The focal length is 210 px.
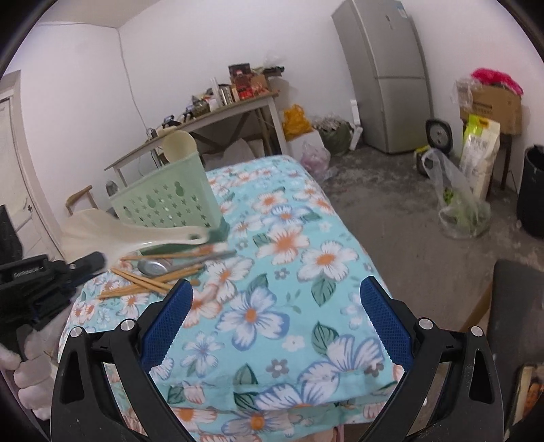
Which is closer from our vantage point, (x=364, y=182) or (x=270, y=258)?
(x=270, y=258)

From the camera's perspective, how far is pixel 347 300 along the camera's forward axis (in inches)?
6.80

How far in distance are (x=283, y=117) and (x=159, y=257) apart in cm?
196.9

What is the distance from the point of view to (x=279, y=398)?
0.115 m

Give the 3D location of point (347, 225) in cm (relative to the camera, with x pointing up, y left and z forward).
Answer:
(-0.8, -36.7, 105.4)

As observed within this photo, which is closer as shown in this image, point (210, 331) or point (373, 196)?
point (210, 331)

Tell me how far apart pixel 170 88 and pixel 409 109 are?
2.485 m

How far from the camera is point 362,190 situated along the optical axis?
129.0 centimetres

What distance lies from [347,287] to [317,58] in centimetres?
232.9

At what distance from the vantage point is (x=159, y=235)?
19.8 cm

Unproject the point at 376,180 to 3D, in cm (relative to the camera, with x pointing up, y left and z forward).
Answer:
(31.4, -71.3, 136.4)

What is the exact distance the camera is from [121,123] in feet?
5.289

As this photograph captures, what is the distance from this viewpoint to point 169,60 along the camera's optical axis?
5.168 feet

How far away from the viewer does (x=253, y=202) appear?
37.9cm

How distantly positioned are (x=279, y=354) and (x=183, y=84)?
8.312 ft

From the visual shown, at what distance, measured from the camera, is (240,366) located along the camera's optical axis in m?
0.143

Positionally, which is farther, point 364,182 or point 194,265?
point 364,182

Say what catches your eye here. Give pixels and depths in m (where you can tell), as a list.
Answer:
- cream plastic spoon (112, 233)
- green basket (166, 201): 0.279 m
- grey refrigerator (384, 75): 1.239 m
- cluttered side table (219, 113): 0.897 m
